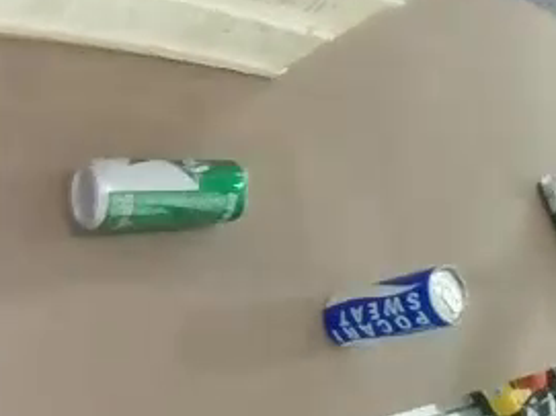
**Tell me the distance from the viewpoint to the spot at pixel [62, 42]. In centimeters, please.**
Close to 58.7 cm.

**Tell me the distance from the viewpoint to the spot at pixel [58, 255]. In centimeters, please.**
Close to 53.7 cm.

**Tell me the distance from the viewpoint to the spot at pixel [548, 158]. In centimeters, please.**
Close to 106.4 cm.

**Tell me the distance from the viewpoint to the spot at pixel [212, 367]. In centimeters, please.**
Close to 59.4 cm.

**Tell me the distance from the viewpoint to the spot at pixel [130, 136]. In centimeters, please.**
Close to 60.6 cm.

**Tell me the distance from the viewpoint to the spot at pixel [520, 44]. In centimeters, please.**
Close to 110.4 cm.

